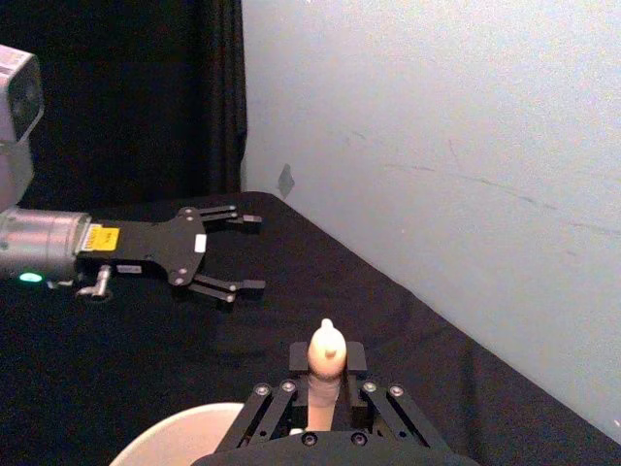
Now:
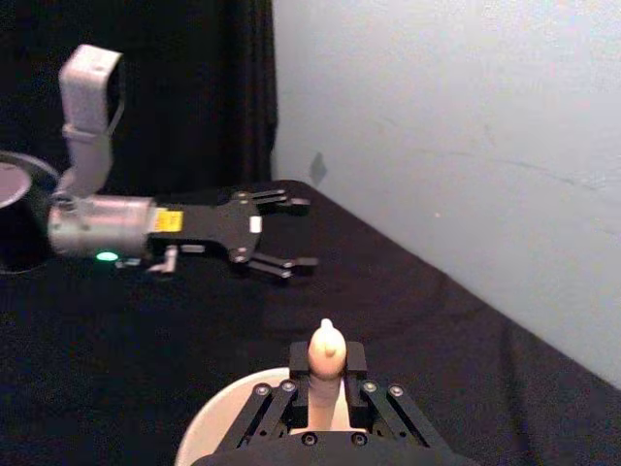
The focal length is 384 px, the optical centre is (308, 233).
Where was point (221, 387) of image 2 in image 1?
[161, 419]
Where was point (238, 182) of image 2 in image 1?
[204, 193]
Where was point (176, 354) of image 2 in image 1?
[114, 382]
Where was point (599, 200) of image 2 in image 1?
[559, 220]
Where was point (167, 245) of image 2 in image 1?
[100, 265]
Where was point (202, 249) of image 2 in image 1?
[139, 269]
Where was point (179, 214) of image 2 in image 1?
[116, 231]
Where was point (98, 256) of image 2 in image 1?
[21, 277]
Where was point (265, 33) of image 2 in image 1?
[234, 40]
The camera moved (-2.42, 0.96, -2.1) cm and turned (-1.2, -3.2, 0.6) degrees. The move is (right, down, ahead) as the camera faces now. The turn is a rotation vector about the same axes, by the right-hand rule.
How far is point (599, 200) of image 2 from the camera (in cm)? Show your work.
Same point in image 1: (559, 220)
Lens distortion: small
Corrected for the turn = (559, 220) rotated by (1.2, 3.2, -0.6) degrees = (591, 208)
Disparity in x = 591 - 599 = -8 px, too small to triangulate
Estimated depth ≈ 35.8 cm
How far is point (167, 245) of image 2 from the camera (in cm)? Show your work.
Same point in image 1: (100, 265)
Lens distortion: small
Corrected for the turn = (100, 265) rotated by (1.2, 3.2, -0.6) degrees = (128, 258)
Disparity in x = 128 - 167 = -39 px
Pixels from centre = 128 - 308 = -180 px
Depth = (focal length * move right - pixels from centre * move ahead) / disparity = (384 * (-2.42) - (-180) * (-2.1)) / (-39) = (-929.28 - 378) / (-39) = -1307.28 / (-39) = 33.5 cm
